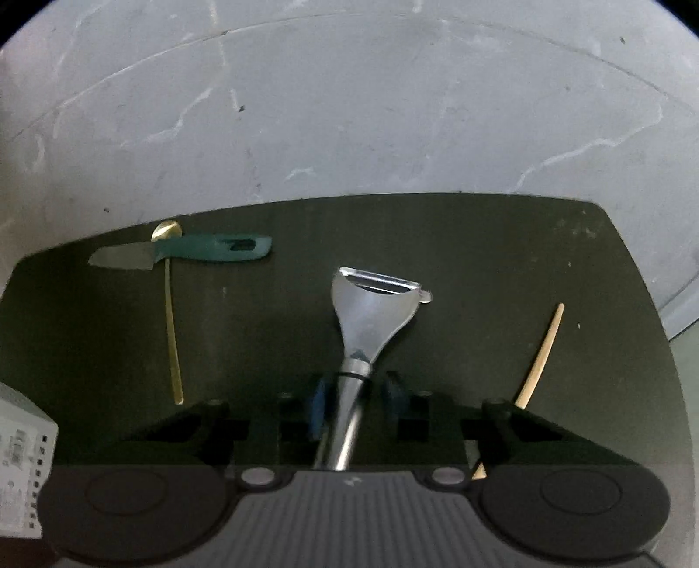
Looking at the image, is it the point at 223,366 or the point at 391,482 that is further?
the point at 223,366

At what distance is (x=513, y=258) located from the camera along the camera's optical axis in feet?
0.74

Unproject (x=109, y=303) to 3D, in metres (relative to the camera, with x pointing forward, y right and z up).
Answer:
(0.212, -0.202, 0.001)

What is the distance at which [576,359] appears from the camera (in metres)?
0.18

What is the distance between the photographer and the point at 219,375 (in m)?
0.19

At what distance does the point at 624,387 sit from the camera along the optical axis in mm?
171

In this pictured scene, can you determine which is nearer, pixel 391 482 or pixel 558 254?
pixel 391 482

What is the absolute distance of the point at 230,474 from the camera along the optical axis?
5.3 centimetres

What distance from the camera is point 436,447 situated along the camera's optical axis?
67 mm

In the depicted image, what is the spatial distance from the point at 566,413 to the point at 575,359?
40 mm

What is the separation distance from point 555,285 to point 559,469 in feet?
0.66

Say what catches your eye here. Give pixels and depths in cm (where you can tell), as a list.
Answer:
- gold spoon (171, 306)
- white basket (22, 463)
- dark mat (481, 262): 22.5 cm
- grey marble floor (350, 109)
- silver peeler (371, 306)
- green-handled knife (205, 249)

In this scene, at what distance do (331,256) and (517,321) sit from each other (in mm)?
137

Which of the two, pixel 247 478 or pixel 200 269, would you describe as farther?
pixel 200 269

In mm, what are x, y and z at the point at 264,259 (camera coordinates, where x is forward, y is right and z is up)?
(228, -66, 32)

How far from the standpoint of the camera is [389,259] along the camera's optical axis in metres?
0.23

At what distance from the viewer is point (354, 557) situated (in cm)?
3.7

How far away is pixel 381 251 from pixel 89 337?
24.4 cm
